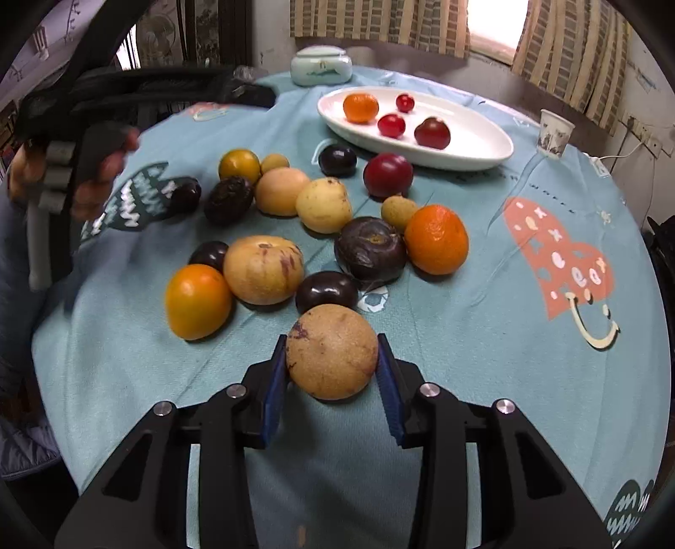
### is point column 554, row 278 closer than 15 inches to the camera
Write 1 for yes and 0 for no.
1

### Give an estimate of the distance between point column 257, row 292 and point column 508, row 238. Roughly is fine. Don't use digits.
eight inches

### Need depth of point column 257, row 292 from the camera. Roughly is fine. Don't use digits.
five inches

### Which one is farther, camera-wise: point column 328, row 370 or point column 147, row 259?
point column 147, row 259

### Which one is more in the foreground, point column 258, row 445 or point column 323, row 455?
point column 258, row 445

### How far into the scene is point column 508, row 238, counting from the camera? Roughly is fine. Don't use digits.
seven inches

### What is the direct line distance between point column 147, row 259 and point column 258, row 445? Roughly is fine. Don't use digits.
seven inches

